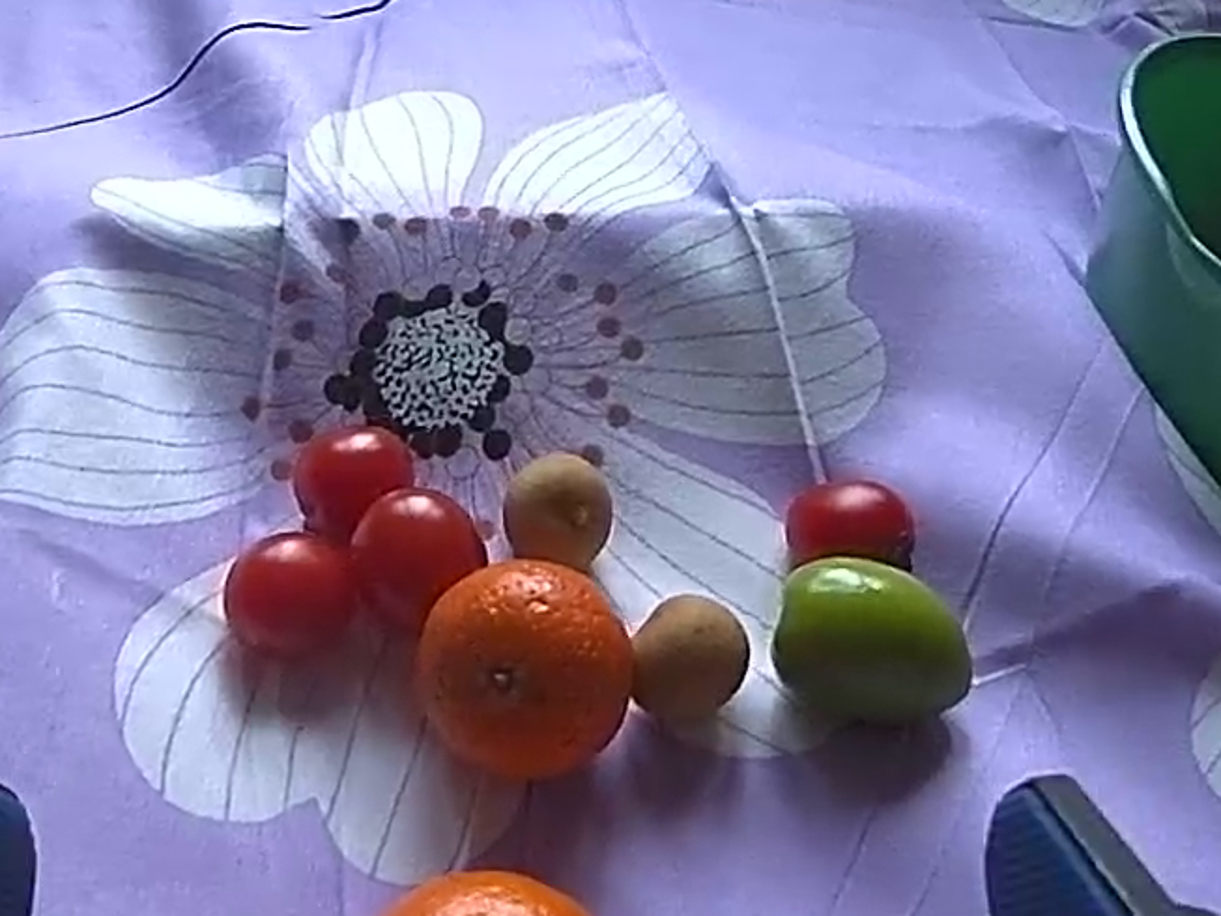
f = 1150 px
For someone behind the camera facing the same way, is the red tomato at (x=287, y=601) on their right-hand side? No.
Poking the red tomato at (x=287, y=601) so it drifts toward the green fruit at (x=868, y=644): left or right side, as the camera sees it? Left.
